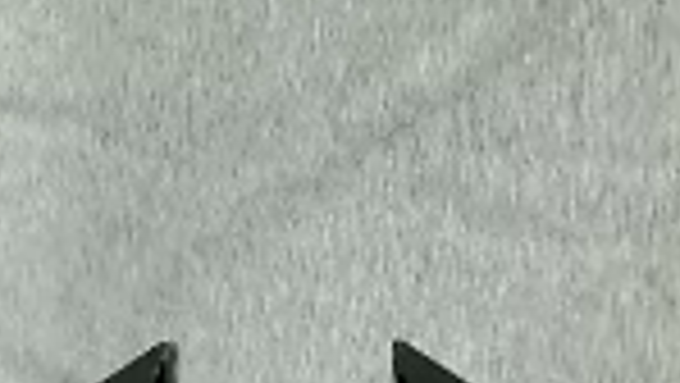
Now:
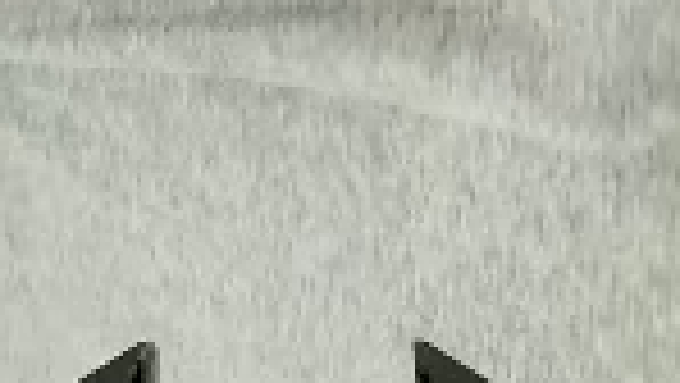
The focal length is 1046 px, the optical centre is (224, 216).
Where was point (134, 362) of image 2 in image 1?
on the gripper
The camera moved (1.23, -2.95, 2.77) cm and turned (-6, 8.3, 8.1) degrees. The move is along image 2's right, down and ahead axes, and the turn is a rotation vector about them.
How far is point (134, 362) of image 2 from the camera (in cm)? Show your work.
Same point in image 1: it moves with the camera, so can't triangulate
Depth ≈ 15.8 cm
